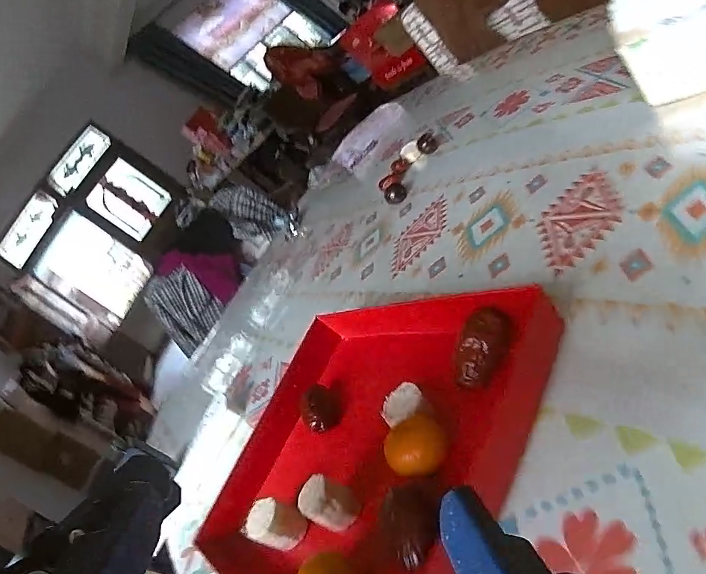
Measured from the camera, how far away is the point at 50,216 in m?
4.221

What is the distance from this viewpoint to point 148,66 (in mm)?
4906

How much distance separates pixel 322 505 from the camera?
0.843ft

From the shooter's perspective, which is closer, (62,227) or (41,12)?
(41,12)

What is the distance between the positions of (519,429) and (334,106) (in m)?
3.670

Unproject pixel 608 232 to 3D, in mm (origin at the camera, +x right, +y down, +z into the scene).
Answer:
(167, -42, 267)

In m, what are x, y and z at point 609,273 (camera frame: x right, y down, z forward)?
(0.155, -0.014, 0.248)

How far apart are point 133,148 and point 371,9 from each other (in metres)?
3.539

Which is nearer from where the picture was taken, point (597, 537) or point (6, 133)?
point (597, 537)

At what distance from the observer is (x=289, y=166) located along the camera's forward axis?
156.93 inches

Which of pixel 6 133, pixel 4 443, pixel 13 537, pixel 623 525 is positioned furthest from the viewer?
pixel 6 133

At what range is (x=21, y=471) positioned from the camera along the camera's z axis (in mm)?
1953

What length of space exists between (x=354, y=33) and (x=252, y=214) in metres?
1.944

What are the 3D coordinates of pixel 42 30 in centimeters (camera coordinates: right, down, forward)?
(-278.3, -264.6, 314.7)

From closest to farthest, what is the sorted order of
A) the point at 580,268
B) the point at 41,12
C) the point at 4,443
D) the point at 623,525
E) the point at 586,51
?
the point at 623,525
the point at 580,268
the point at 586,51
the point at 4,443
the point at 41,12

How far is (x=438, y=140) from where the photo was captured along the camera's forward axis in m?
0.586

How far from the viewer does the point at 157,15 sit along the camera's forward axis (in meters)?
4.994

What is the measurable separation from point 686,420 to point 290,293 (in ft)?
1.754

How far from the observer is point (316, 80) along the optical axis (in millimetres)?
3503

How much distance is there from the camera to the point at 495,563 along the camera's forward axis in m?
0.078

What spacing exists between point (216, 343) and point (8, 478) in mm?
2188

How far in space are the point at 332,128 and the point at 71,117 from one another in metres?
3.301

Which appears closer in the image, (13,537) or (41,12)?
(13,537)
